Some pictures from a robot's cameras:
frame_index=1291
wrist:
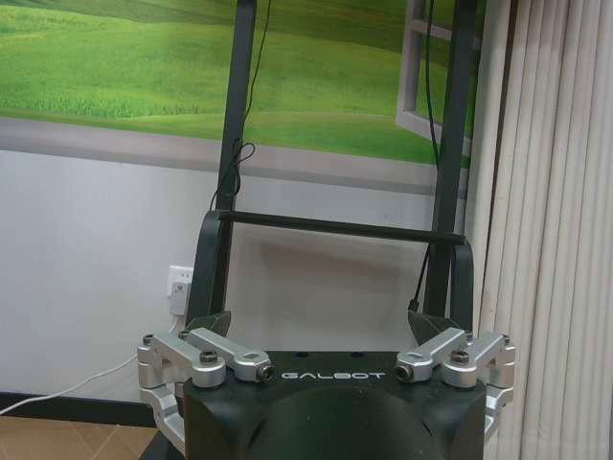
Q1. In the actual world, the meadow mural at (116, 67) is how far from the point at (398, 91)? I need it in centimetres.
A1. 75.6cm

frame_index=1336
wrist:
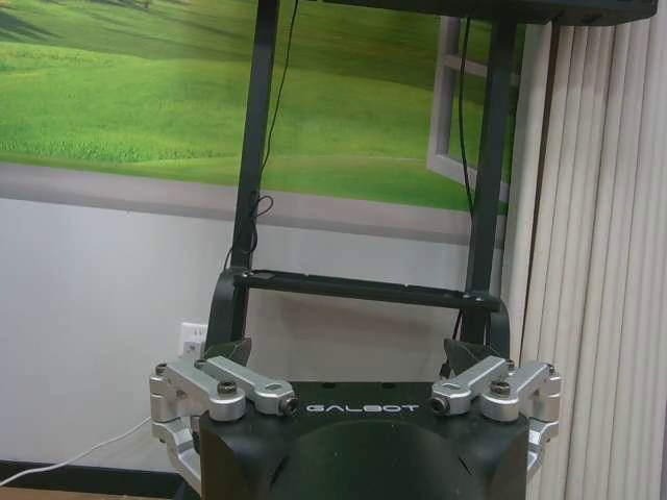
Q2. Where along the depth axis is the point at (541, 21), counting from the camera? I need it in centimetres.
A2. 82.3cm

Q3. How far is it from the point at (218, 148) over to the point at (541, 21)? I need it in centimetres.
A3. 75.7cm

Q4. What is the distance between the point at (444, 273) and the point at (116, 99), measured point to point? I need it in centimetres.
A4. 91.5cm

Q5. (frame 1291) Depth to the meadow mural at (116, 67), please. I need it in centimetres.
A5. 98.0cm

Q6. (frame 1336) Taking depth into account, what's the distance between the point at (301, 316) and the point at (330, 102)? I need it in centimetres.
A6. 53.5cm

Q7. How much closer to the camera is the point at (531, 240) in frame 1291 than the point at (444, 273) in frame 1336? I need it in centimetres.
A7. 13.6cm

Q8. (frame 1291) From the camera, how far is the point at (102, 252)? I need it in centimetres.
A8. 98.8cm

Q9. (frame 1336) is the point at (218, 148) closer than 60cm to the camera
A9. No

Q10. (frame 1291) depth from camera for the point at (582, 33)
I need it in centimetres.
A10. 89.5cm

